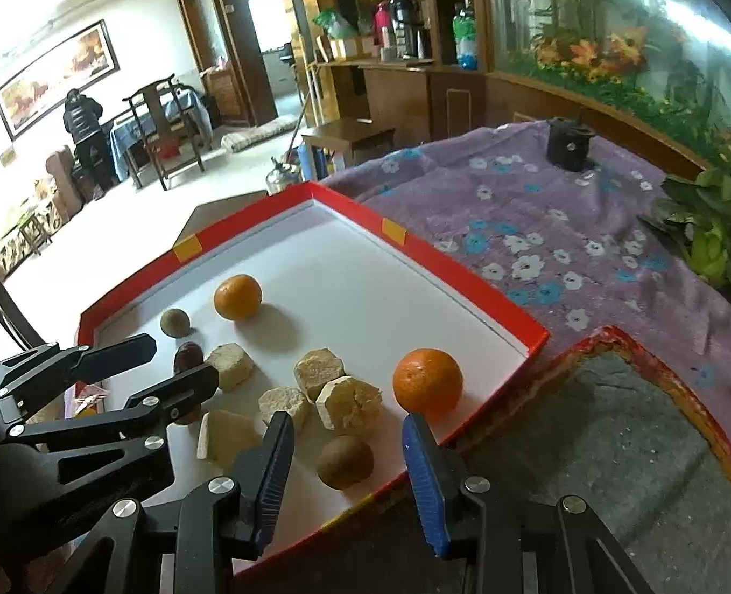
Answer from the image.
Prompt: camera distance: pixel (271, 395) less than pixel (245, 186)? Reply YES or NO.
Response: YES

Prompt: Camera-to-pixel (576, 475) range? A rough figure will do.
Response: 13 cm

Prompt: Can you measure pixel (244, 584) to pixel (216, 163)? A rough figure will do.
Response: 311 cm

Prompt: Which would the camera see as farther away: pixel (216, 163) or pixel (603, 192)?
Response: pixel (216, 163)

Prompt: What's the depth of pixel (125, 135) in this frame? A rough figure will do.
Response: 230 cm

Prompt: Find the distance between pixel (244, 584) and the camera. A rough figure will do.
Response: 10 cm

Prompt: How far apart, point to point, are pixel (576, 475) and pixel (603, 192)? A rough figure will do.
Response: 35 cm

